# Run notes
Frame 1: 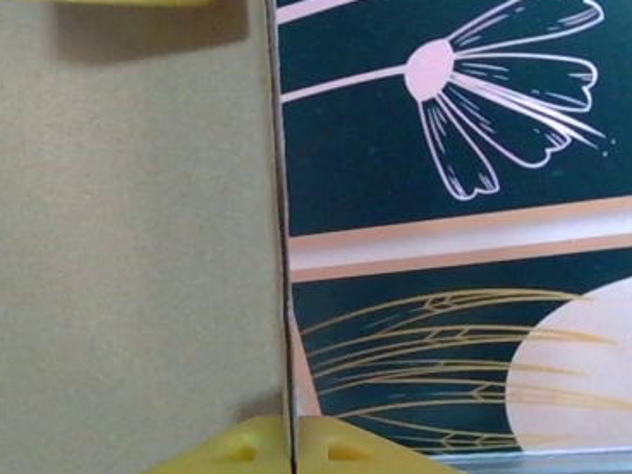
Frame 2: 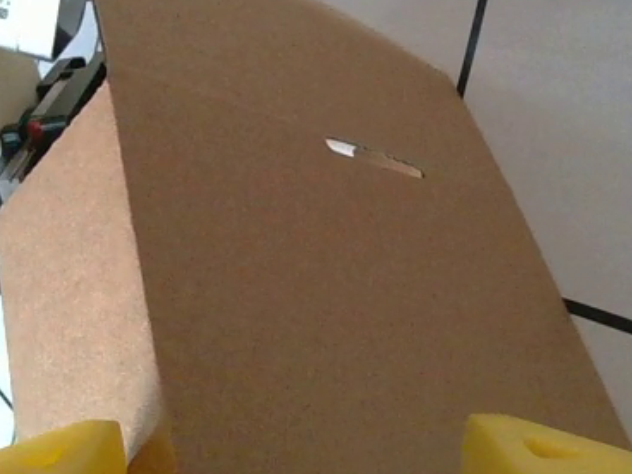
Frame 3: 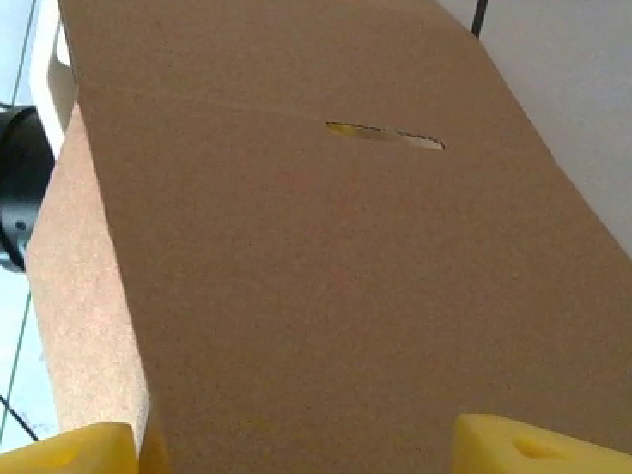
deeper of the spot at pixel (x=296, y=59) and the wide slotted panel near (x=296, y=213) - the spot at pixel (x=296, y=59)
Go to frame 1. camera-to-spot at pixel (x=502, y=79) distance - 448mm
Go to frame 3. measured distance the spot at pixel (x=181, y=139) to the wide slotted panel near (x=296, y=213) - 25mm
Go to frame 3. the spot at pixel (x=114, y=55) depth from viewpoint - 128mm
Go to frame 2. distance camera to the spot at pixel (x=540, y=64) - 221mm
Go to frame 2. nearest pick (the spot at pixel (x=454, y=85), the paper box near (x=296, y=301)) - the paper box near (x=296, y=301)
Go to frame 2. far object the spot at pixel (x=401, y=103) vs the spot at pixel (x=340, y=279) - the spot at pixel (x=401, y=103)
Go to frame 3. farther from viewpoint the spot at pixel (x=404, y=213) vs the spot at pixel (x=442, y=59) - the spot at pixel (x=442, y=59)
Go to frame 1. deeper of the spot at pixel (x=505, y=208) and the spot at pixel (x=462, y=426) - the spot at pixel (x=462, y=426)
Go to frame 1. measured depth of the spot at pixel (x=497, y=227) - 510mm
